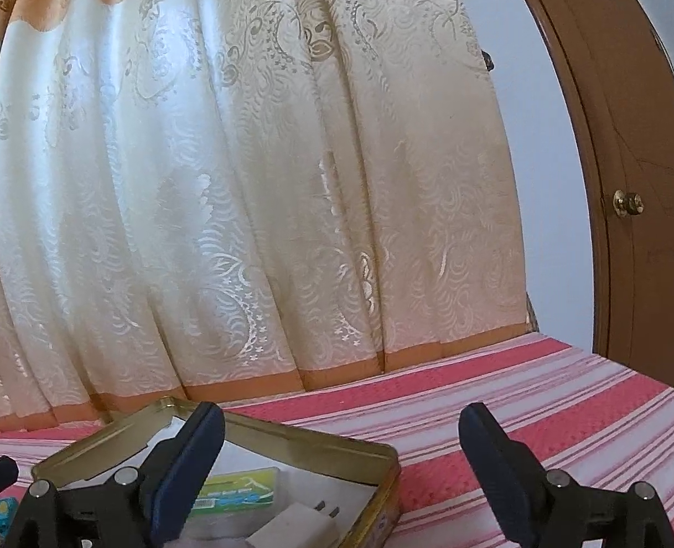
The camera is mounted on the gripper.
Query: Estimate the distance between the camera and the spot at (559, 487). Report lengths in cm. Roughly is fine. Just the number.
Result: 6
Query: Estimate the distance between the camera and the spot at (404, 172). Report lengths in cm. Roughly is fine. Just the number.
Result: 39
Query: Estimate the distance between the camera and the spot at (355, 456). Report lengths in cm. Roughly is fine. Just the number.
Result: 22
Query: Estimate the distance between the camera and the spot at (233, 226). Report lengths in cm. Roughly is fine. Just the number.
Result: 37
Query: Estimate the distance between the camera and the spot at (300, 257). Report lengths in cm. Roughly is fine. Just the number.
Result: 41
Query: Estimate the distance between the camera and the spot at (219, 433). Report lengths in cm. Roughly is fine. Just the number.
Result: 10
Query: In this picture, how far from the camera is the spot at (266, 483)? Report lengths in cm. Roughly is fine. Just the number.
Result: 20
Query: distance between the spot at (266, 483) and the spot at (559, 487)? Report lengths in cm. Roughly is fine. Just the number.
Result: 21
